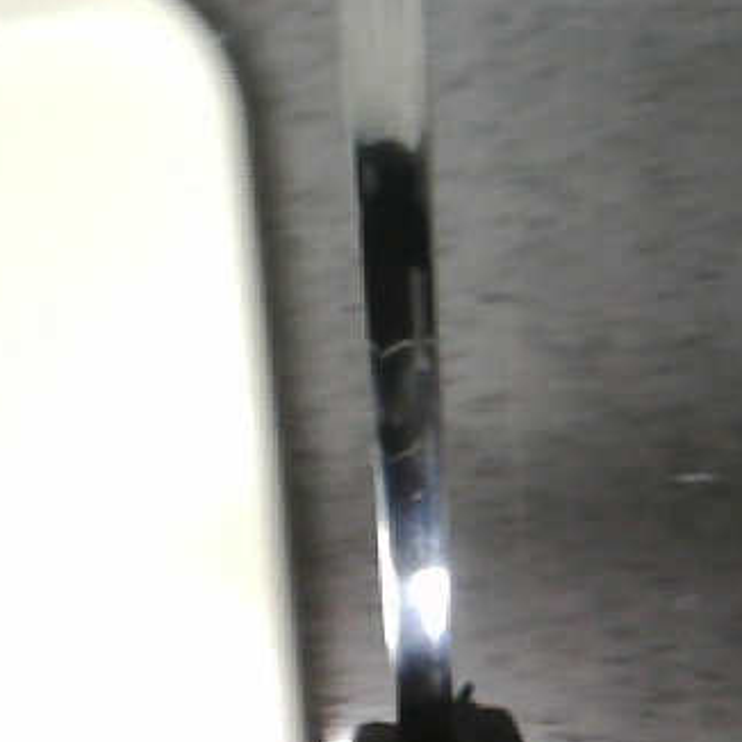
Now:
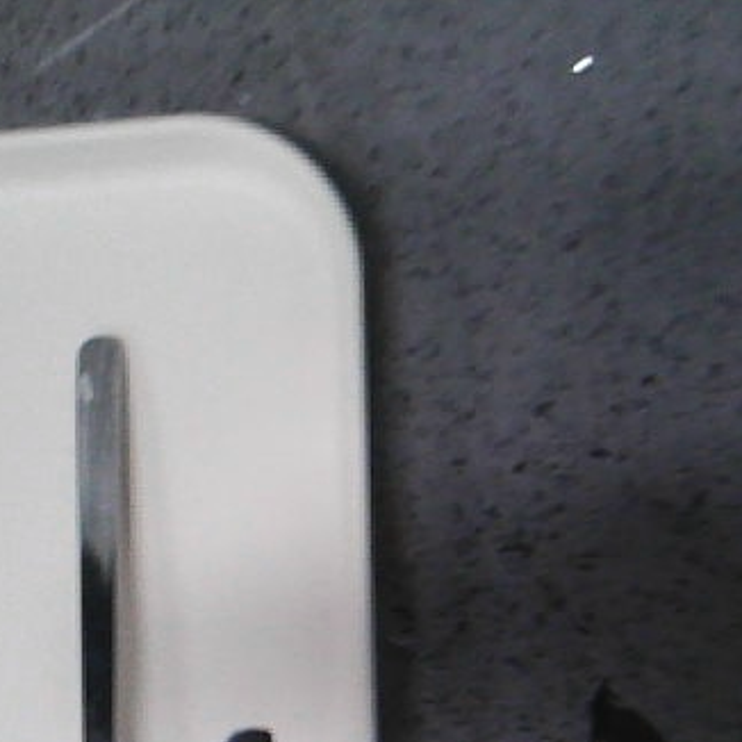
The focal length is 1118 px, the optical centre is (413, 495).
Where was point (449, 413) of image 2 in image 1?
[343, 259]
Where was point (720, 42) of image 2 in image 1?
out of view
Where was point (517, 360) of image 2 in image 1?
hidden
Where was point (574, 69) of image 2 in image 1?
out of view
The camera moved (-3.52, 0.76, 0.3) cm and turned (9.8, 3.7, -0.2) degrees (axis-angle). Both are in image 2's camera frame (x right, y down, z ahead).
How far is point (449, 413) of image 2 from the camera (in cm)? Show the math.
In image 1: (343, 259)
Lens distortion: small
With the camera's turn undone = (343, 259) rotated by (-9.8, -3.7, 0.2) degrees = (273, 452)
Shift in x = 273 - 449 = -176 px
Pixels from centre = 273 - 413 = -140 px
Depth = (focal length × move right - pixels from centre × move ahead) / shift = (1118 × (-3.52) - (-140) × 0.3) / (-176) = (-3935.36 - (-42)) / (-176) = -3893.36 / (-176) = 22.1 cm
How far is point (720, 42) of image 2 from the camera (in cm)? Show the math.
In image 1: out of view, so can't triangulate
Depth ≈ 22.9 cm
